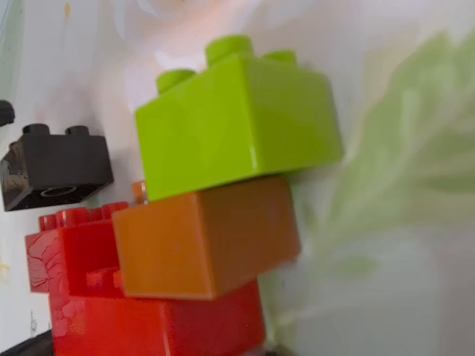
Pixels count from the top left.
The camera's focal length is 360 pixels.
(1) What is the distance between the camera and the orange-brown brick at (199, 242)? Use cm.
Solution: Approx. 7.8 cm
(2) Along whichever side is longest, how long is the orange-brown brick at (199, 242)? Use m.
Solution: Approx. 0.046 m
